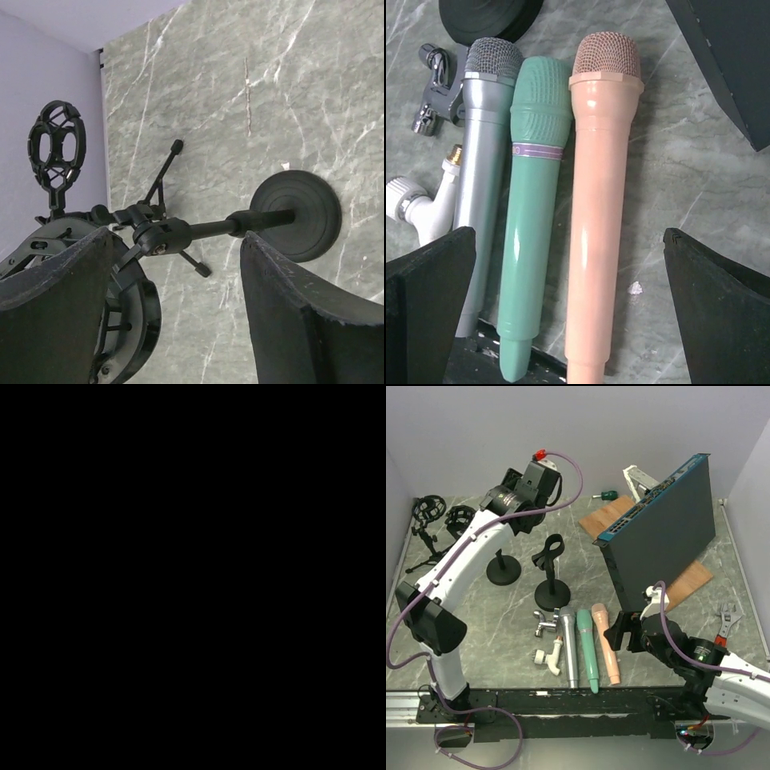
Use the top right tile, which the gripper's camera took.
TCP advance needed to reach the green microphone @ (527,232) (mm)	53
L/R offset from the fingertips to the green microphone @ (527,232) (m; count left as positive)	0.032
